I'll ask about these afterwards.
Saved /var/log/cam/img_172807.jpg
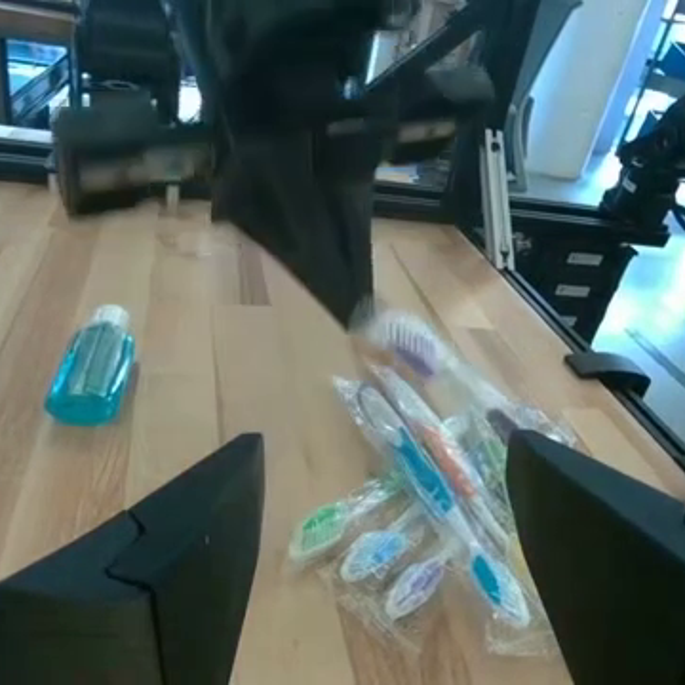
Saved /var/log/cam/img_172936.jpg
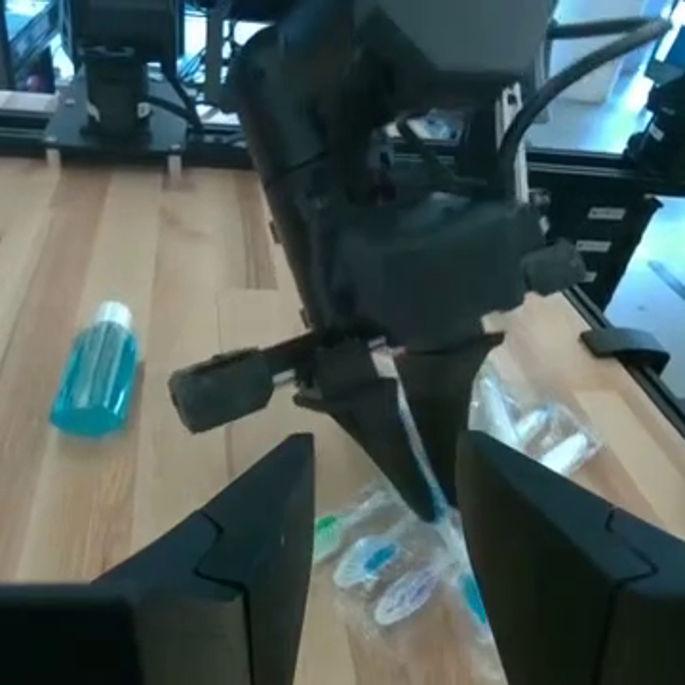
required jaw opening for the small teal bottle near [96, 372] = 4 centimeters
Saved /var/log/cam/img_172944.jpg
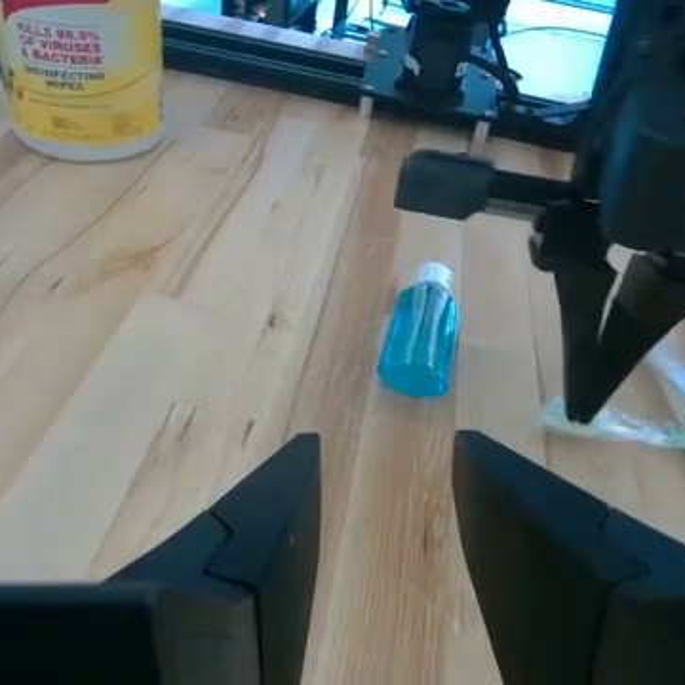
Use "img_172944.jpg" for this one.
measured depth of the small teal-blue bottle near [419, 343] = 31 centimeters
